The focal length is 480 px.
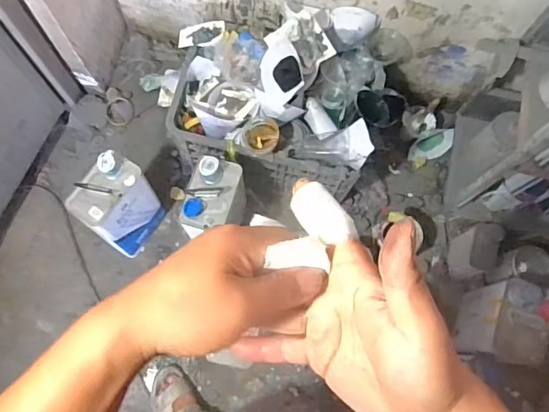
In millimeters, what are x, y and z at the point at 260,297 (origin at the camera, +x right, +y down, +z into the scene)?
(-9, 51, 270)

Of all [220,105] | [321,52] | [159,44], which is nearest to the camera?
[321,52]

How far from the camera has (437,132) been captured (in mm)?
1445

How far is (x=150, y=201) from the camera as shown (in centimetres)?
121.1

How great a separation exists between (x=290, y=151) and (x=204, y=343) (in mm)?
919

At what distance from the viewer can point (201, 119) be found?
1.126 m

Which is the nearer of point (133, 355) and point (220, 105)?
point (133, 355)

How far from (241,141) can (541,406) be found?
1.024m

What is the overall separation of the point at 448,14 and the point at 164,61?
2.785 feet

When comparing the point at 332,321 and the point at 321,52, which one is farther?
the point at 321,52

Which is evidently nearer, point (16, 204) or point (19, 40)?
point (19, 40)

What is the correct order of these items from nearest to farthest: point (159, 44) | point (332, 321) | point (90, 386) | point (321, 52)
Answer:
point (90, 386) → point (332, 321) → point (321, 52) → point (159, 44)

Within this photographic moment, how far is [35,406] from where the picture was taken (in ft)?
0.823

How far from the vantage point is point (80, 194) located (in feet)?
3.474

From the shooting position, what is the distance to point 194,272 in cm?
26.9

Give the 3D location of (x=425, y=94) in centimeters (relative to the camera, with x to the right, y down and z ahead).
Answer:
(42.4, -31.9, 140.2)

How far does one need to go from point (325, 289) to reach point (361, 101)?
2.989ft

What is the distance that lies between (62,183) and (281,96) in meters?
0.765

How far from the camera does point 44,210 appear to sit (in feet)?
4.567

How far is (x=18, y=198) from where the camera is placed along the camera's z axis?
1381 millimetres

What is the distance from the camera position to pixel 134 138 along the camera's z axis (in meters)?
1.468

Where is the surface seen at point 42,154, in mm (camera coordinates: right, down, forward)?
(-716, -159, 1425)

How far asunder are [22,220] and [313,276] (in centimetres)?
134.1
